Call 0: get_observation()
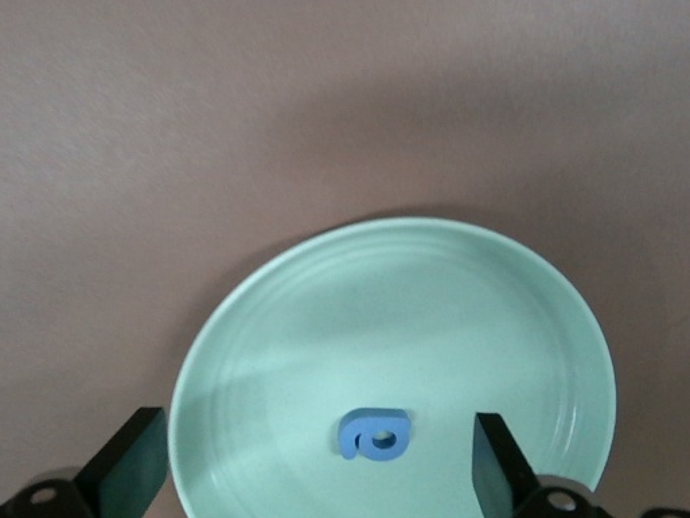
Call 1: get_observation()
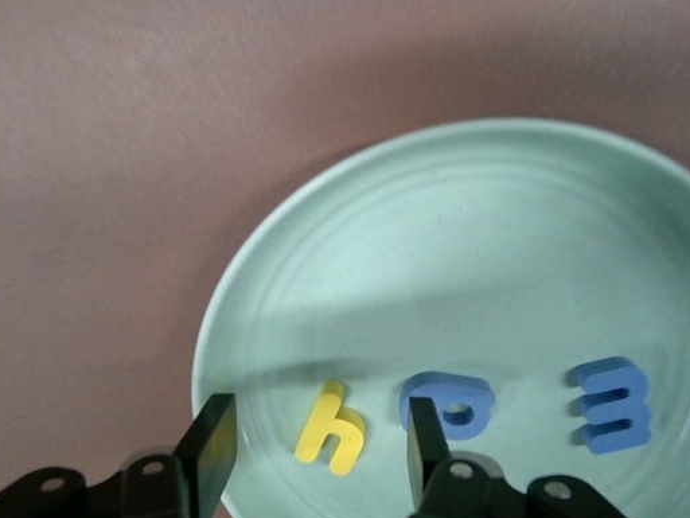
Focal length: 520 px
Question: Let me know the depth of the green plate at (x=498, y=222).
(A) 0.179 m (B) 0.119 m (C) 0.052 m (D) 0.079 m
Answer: (A)

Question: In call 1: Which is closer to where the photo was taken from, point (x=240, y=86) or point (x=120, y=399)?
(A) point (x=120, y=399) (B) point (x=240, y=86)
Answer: (B)

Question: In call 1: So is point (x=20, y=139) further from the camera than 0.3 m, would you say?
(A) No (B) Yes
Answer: (A)

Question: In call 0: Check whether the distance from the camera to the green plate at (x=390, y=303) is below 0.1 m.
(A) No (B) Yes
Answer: (A)

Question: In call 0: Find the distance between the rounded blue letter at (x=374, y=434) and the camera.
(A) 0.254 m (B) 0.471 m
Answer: (A)

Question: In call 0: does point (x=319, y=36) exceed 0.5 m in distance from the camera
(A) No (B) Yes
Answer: (A)

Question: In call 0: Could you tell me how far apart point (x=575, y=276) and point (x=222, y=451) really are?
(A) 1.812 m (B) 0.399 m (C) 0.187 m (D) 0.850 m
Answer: (C)

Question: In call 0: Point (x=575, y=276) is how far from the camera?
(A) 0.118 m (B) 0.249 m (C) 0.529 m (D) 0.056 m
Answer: (B)

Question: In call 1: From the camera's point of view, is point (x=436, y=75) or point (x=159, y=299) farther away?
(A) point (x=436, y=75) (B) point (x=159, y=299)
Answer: (B)

